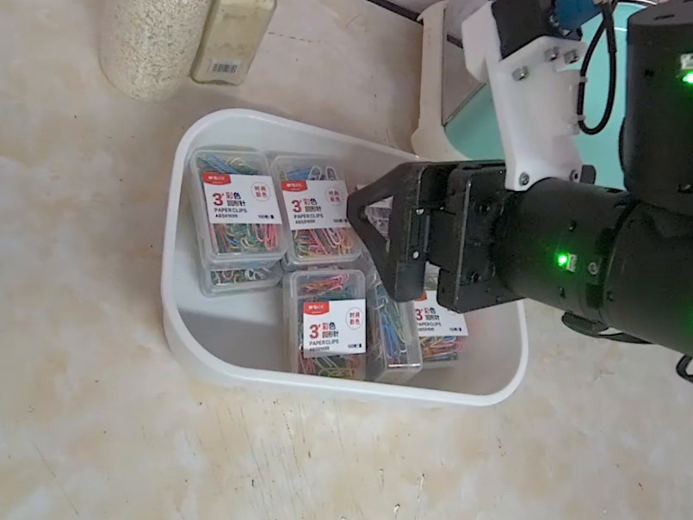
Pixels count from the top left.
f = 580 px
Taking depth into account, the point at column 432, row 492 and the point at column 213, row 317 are 0.184 m apart.
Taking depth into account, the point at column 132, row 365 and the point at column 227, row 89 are 0.216 m apart.
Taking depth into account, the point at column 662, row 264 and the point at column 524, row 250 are 0.059 m apart.
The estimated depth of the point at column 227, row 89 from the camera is 0.442 m.
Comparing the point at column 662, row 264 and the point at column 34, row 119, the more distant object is the point at column 34, row 119.
